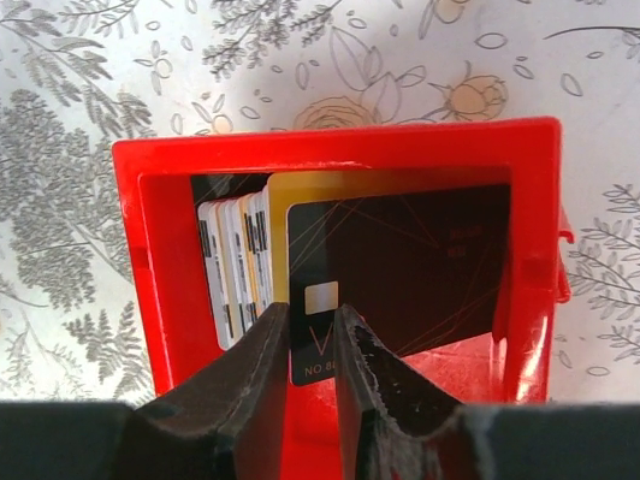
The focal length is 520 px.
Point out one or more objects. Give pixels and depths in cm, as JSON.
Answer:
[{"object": "red plastic bin", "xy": [341, 142], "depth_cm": 13.0}]

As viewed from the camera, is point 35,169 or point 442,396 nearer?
point 442,396

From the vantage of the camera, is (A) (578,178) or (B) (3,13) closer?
(A) (578,178)

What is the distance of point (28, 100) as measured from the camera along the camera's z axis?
25.5 cm

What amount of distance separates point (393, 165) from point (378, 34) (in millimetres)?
84

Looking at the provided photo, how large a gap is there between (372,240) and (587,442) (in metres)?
0.115

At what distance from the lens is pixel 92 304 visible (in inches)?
10.92

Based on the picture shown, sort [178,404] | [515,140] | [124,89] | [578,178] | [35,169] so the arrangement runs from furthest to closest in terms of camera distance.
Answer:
[35,169] → [124,89] → [578,178] → [515,140] → [178,404]

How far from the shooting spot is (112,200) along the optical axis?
0.253 metres

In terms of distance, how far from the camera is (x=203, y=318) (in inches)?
6.58

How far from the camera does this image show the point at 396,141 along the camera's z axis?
0.127 meters

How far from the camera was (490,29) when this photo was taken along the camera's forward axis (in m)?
0.179

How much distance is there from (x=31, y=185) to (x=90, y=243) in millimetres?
44

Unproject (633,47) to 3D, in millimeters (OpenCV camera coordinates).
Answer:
(100, -61, 167)

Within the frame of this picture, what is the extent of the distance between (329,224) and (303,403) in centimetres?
11.0

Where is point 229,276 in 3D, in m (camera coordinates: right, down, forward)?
(-0.027, 0.011, 0.157)

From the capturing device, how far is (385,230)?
0.147 metres

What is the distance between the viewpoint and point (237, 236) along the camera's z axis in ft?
0.493
